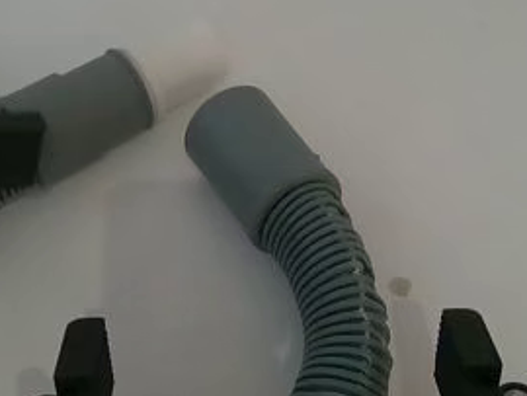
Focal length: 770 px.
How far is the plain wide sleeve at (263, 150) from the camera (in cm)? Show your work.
True size ~ 2.6 cm
Edges: (213, 189), (292, 128)
Apparent size = sqrt((292 - 213)**2 + (189 - 128)**2) = 100 px
Depth = focal length * true size / apparent size = 770 * 2.6 / 100 = 20.0 cm
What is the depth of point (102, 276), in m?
0.208
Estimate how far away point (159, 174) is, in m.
0.225
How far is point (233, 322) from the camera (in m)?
0.200
